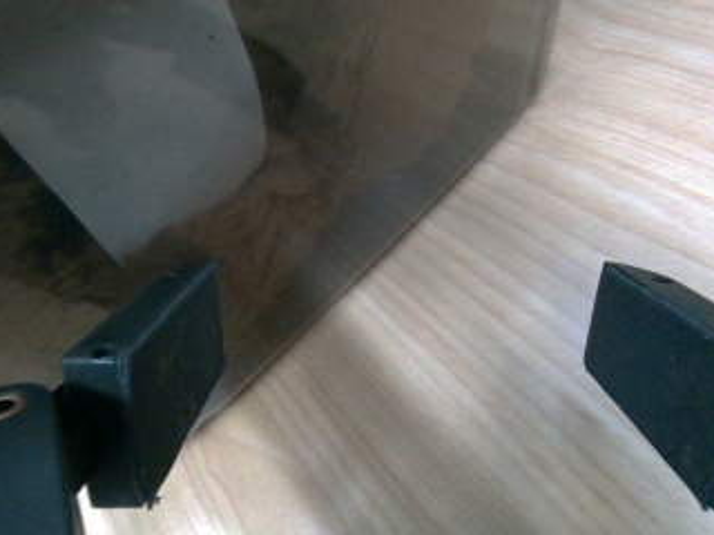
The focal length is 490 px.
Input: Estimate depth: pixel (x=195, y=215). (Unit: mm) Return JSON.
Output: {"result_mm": 86}
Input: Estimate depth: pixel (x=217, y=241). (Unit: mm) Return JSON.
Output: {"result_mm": 89}
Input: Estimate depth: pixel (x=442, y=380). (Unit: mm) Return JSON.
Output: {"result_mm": 129}
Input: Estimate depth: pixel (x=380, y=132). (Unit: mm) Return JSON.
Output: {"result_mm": 121}
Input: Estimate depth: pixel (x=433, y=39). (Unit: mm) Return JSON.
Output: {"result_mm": 116}
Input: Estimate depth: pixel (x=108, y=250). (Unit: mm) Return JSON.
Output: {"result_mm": 82}
